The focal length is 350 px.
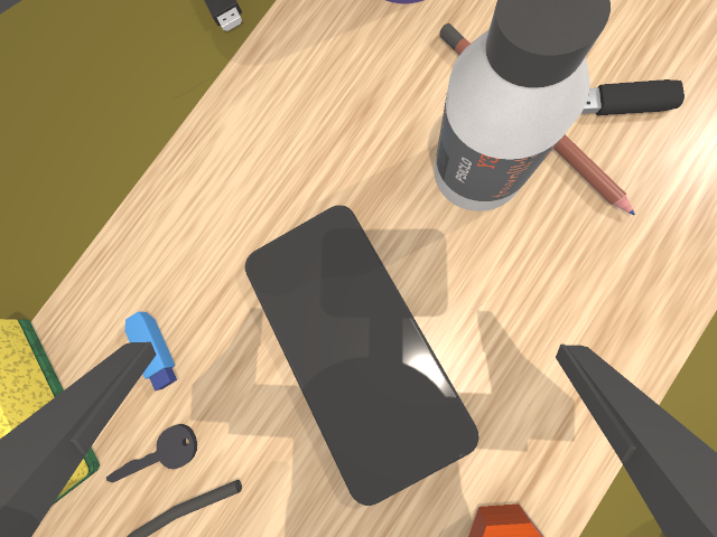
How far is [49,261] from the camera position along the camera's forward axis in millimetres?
223

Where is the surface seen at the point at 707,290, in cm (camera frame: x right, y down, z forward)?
(17.0, 1.1, 16.9)

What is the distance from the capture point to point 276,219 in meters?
0.206

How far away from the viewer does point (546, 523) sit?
0.531 ft

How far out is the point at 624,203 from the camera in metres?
0.175

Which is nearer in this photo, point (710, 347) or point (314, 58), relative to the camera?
point (710, 347)

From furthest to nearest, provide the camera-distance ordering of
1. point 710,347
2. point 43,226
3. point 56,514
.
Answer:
1. point 43,226
2. point 56,514
3. point 710,347

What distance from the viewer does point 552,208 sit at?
18.6cm

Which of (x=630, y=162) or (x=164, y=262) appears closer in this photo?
(x=630, y=162)

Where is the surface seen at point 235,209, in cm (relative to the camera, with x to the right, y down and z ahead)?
(-7.4, -3.6, 21.1)

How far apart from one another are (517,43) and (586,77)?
38mm

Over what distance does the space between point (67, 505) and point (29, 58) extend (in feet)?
0.993

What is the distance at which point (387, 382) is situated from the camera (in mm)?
174

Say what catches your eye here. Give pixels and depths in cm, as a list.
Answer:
- plug (164,359): 19.2 cm
- key (166,452): 18.8 cm
- pen (564,147): 18.3 cm
- phone (360,357): 17.8 cm
- bottle (514,97): 11.1 cm

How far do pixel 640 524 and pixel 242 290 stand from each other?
22.4 cm

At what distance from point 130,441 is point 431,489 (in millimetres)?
166

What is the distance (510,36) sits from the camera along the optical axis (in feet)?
0.319

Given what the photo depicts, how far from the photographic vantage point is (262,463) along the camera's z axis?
183 millimetres
